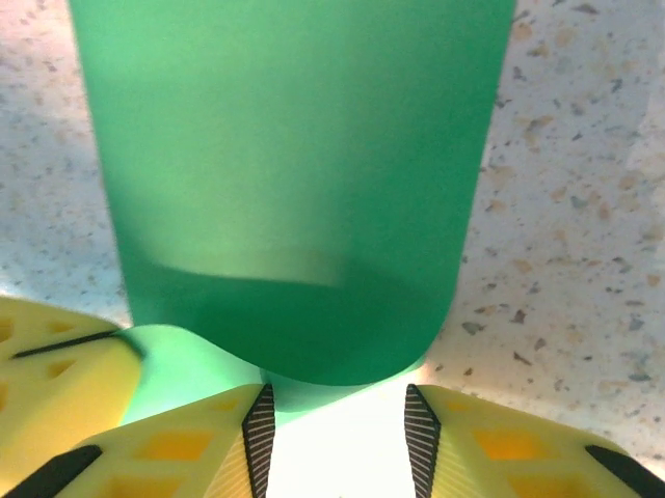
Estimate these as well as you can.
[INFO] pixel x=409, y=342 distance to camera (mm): 95
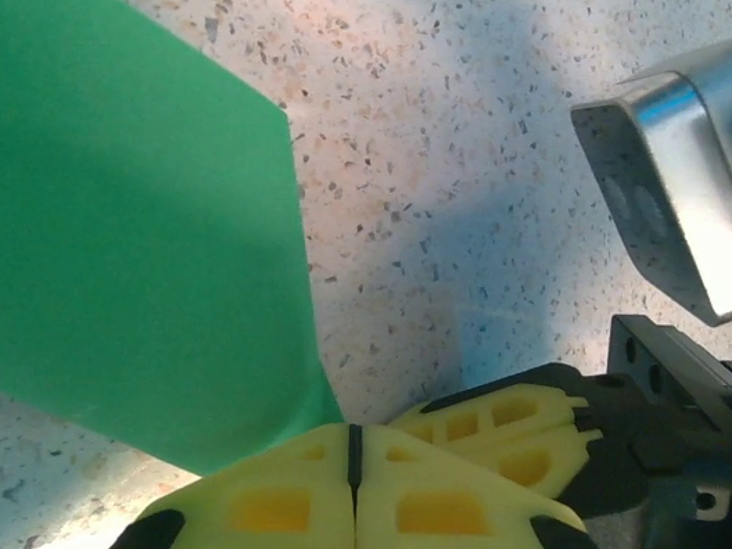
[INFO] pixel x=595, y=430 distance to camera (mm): 102
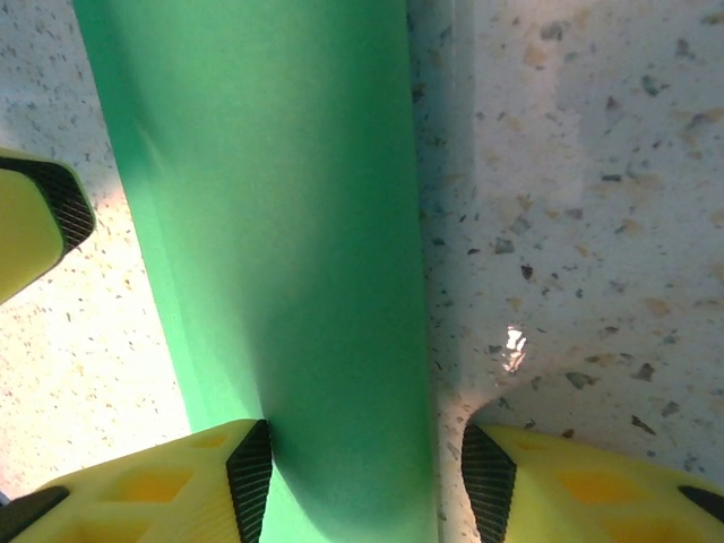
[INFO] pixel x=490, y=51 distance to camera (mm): 65
